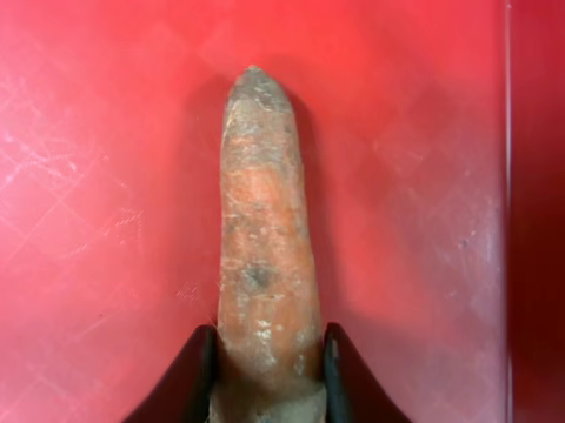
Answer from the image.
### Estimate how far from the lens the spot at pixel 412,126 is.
10.3 cm

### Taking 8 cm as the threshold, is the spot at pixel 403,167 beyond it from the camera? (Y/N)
Y

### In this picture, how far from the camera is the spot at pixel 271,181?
8.0 cm

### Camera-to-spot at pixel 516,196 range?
10.4 cm

